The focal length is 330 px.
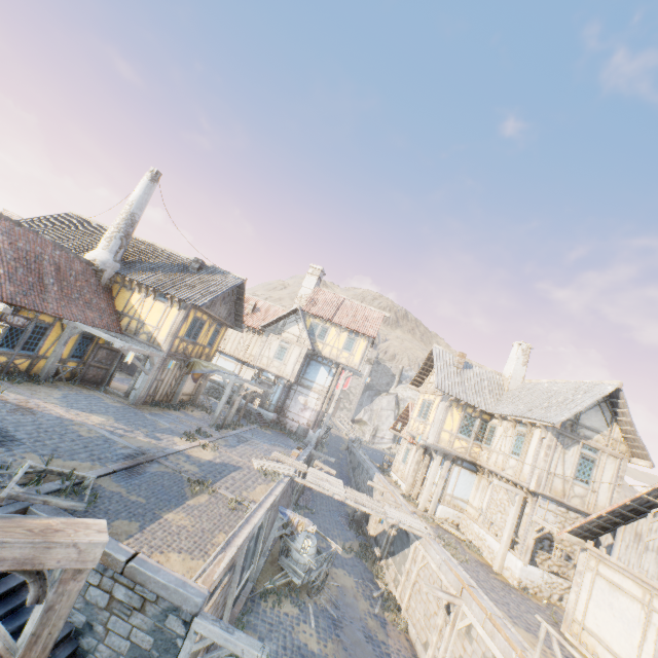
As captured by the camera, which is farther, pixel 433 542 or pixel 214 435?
pixel 214 435

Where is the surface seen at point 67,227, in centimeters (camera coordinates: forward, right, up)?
(2080, -1654, 640)

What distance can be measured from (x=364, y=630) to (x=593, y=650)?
24.6 feet

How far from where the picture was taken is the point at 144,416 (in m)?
15.6

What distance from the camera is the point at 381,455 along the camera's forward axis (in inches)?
1481

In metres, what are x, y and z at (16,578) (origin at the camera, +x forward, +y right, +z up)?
(5.97, -5.66, -4.52)

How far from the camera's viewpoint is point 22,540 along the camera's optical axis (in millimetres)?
2041

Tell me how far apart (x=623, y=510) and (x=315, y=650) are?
36.1 feet

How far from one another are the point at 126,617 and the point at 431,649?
11.3 metres

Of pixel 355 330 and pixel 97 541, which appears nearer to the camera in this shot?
pixel 97 541

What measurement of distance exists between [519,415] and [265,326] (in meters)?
19.7

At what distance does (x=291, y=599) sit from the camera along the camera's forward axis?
12383 millimetres

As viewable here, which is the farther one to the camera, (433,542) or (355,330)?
(355,330)

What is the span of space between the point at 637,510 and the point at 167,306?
21295 mm

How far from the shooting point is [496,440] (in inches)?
725

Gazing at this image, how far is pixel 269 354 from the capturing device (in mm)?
27859

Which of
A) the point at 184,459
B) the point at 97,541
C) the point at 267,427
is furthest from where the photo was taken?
the point at 267,427

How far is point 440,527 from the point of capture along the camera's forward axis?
18.2 metres

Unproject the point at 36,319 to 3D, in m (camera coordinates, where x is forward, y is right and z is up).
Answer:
(13.41, -11.93, 0.40)

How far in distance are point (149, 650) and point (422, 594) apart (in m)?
11.9

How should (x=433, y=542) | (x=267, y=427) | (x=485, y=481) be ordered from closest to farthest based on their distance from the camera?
1. (x=433, y=542)
2. (x=485, y=481)
3. (x=267, y=427)

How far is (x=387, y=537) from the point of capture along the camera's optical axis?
1864 cm

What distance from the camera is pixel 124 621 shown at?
6305mm
